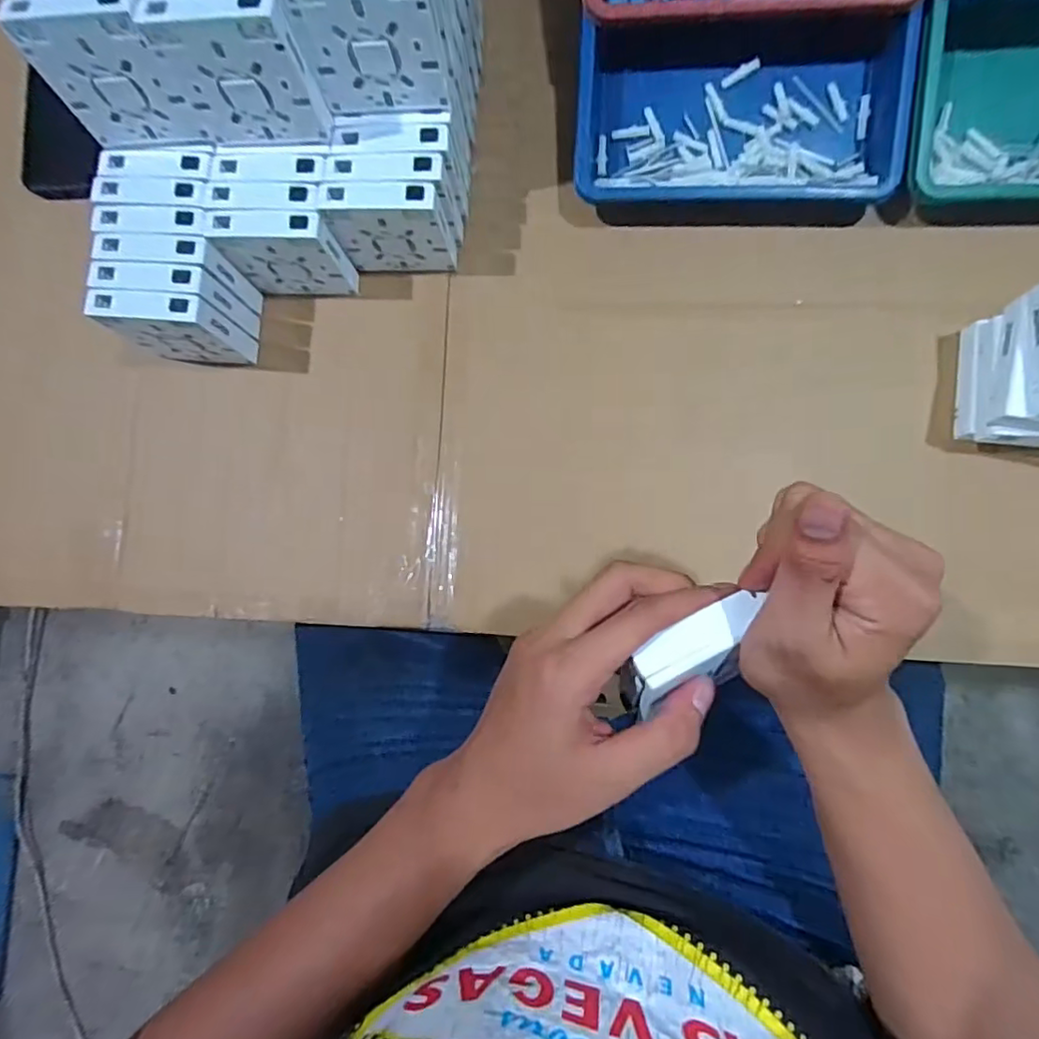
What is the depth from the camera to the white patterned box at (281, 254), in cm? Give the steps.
Opposite edges: (207, 213), (358, 290)
True size across the view ≈ 13.4 cm
Size in the image = √((358 − 207)² + (290 − 213)²) = 169 px
Focal length ≈ 590 px
Distance = focal length × true size / size in the image = 590 × 13.4 / 169 = 46.8 cm
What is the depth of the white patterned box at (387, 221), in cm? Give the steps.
Opposite edges: (326, 225), (448, 225)
True size across the view ≈ 9.6 cm
Size in the image = 448 − 326 = 122 px
Distance = focal length × true size / size in the image = 590 × 9.6 / 122 = 46.4 cm
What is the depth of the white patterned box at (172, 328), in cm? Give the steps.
Opposite edges: (85, 315), (257, 340)
True size across the view ≈ 14.1 cm
Size in the image = √((257 − 85)² + (340 − 315)²) = 174 px
Distance = focal length × true size / size in the image = 590 × 14.1 / 174 = 47.8 cm
